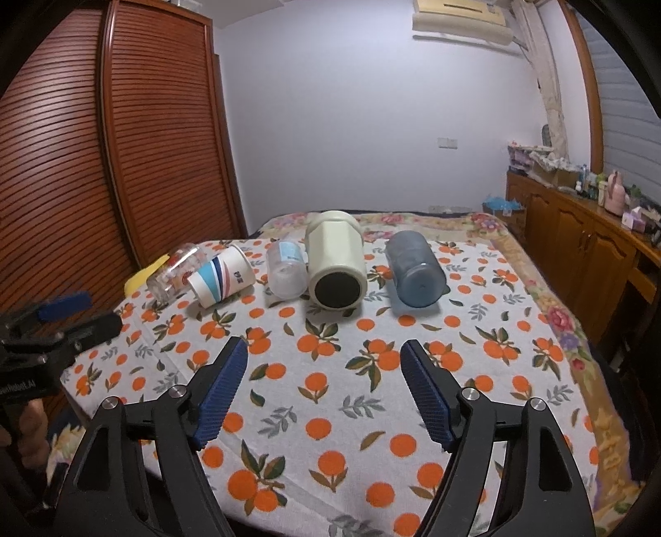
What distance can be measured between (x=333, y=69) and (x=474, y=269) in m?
2.159

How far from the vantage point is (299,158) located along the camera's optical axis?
7.026 feet

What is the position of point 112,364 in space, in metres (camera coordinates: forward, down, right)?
(0.239, 0.123, -0.283)

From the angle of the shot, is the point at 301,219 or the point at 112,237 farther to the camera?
the point at 301,219

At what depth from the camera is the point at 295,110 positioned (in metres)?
1.907

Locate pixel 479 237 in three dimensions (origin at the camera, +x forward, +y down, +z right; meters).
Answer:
(1.060, -0.176, 0.762)

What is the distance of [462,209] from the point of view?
2.027m

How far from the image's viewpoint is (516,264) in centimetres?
80.9

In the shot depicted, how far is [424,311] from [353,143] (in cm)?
205.1

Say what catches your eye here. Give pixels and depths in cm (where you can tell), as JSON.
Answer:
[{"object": "wooden wardrobe", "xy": [157, 136], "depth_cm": 77.5}, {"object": "striped paper cup", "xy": [221, 281], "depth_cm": 32.8}, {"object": "table", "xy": [322, 397], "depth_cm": 20.8}, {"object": "cream tumbler", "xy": [337, 264], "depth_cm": 27.9}, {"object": "blue-grey cup", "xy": [415, 269], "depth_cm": 27.6}, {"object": "small clear plastic cup", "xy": [286, 271]}]

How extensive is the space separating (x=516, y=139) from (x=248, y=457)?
8.645ft

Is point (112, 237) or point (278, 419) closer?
point (278, 419)

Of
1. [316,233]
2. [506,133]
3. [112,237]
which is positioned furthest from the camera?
[506,133]

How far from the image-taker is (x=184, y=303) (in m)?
0.358

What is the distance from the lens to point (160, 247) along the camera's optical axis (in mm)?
876

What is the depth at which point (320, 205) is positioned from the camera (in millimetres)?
2330

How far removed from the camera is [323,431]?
17.8 centimetres

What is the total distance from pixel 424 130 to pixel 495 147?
0.678 meters
